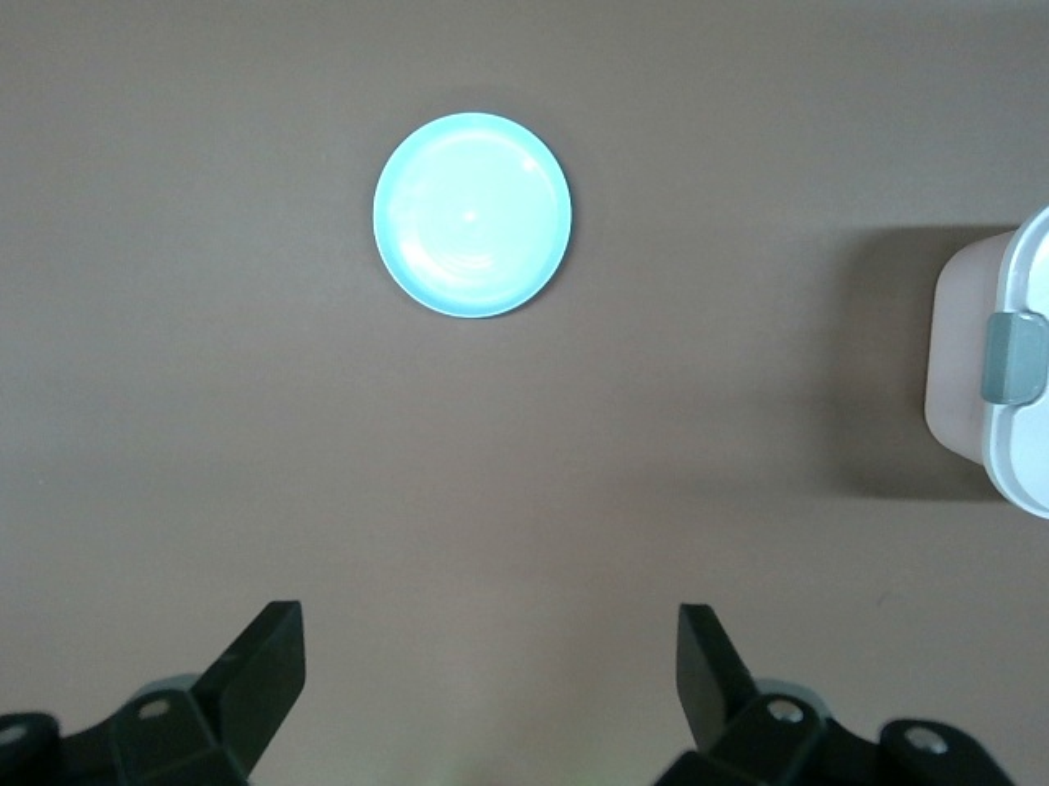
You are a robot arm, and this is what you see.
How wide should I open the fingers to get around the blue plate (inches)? 7.2
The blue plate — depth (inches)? 23.3
